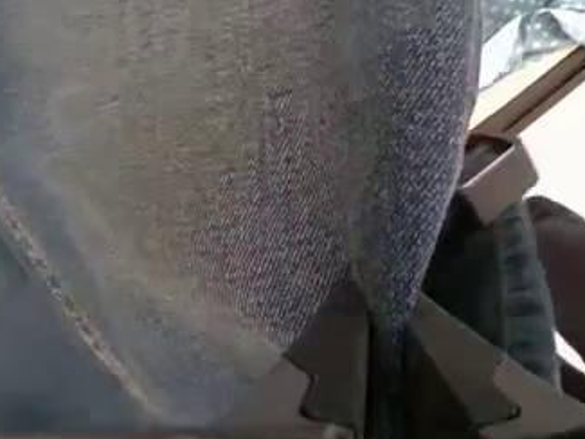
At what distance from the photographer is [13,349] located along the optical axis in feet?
0.916

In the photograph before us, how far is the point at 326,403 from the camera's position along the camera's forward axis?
0.063 meters

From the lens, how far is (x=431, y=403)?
0.238 ft

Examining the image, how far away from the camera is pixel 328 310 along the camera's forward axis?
0.294 feet

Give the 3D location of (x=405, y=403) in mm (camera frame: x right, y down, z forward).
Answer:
(17, 27, 85)

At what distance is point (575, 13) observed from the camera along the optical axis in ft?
1.040

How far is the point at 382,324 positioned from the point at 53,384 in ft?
0.804

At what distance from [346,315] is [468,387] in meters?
0.026

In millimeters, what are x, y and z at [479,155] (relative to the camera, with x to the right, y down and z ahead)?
(100, -34, 306)

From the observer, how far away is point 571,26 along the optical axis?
12.39 inches

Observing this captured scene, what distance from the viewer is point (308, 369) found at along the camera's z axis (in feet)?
0.231

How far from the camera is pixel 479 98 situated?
0.328 m

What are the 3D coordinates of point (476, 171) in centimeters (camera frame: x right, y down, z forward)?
(9.4, -2.5, 29.4)

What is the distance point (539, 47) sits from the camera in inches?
12.57
